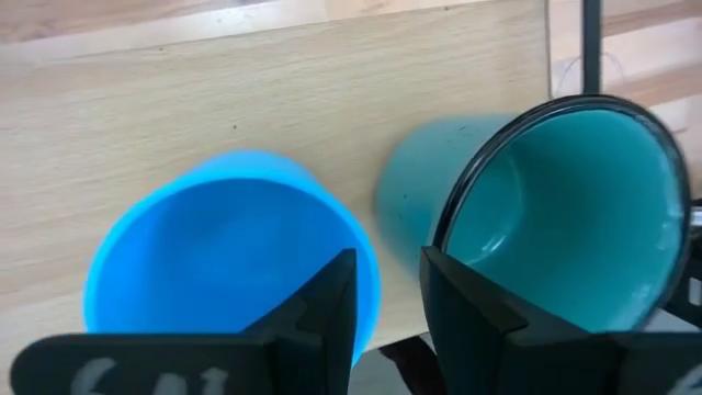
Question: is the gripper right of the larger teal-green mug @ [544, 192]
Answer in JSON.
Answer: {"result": false}

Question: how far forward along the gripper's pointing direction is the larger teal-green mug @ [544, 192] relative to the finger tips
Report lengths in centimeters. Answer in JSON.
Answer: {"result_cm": 9.2}

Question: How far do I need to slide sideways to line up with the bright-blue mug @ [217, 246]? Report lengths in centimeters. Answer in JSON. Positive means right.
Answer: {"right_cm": -6.8}

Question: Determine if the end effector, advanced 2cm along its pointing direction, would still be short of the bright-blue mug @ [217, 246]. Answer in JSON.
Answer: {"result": true}

